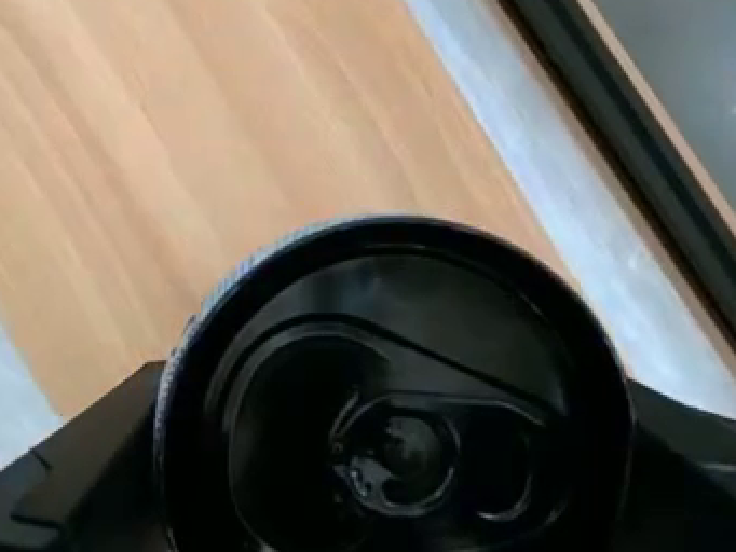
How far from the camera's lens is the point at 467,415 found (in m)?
0.084

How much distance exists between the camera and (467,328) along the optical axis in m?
0.084

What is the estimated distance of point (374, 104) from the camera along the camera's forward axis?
27.2 centimetres

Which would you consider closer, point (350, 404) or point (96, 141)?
point (350, 404)

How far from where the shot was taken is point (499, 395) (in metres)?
0.084

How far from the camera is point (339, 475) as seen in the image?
8.2 centimetres

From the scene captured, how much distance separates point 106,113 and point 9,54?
43mm

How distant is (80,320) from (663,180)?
9.91 inches

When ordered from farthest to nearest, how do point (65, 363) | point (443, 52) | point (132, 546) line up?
point (443, 52), point (65, 363), point (132, 546)

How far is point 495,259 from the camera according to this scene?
0.083 meters

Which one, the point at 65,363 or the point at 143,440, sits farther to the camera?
the point at 65,363

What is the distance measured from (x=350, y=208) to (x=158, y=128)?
0.079 m

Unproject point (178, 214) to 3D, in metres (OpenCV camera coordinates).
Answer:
(-0.072, -0.023, 0.261)

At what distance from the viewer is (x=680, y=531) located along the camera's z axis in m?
0.077

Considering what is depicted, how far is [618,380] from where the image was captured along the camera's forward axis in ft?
0.275

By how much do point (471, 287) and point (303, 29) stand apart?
212 millimetres

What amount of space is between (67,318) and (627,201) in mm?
246

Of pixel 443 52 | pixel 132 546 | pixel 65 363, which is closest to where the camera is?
pixel 132 546

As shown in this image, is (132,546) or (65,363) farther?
(65,363)

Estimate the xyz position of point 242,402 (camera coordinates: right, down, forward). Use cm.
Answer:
(-1.5, 1.5, 8.1)

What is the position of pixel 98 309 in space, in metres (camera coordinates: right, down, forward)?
(-0.102, 0.013, 0.256)

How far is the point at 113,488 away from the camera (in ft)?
0.230
